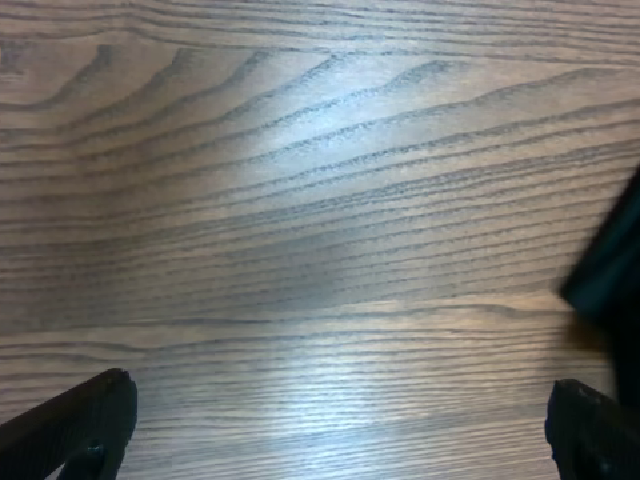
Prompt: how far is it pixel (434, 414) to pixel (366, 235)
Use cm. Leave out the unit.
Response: 11.6

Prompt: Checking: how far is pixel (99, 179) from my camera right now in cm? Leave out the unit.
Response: 19.0

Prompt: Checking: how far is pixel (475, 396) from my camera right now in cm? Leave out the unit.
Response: 24.8

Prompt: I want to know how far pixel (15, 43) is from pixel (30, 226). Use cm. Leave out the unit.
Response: 7.3

